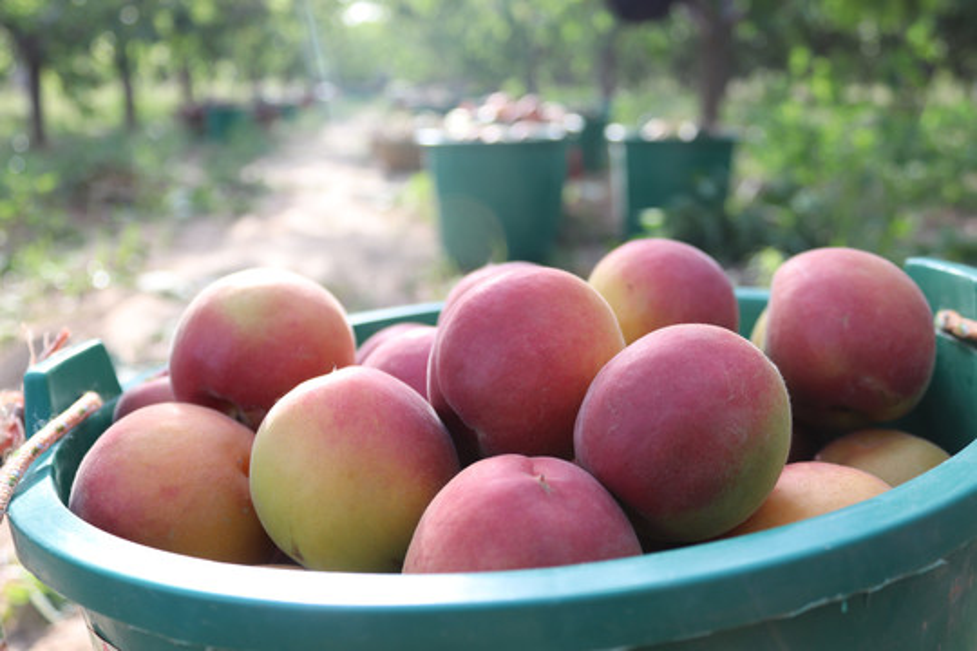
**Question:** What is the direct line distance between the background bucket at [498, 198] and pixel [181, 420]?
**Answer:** about 5.1 feet

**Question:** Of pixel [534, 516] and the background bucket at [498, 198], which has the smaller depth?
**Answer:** pixel [534, 516]

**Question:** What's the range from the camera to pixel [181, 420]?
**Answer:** about 4.5 feet

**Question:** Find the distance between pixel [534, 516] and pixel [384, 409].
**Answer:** about 0.6 feet

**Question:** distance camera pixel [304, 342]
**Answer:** about 4.7 feet

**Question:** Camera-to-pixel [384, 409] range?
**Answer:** about 4.4 feet

